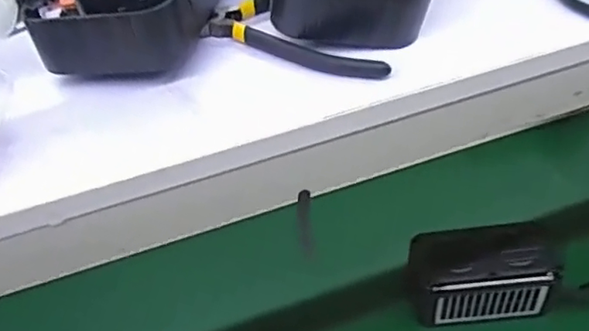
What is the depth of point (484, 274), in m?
0.740
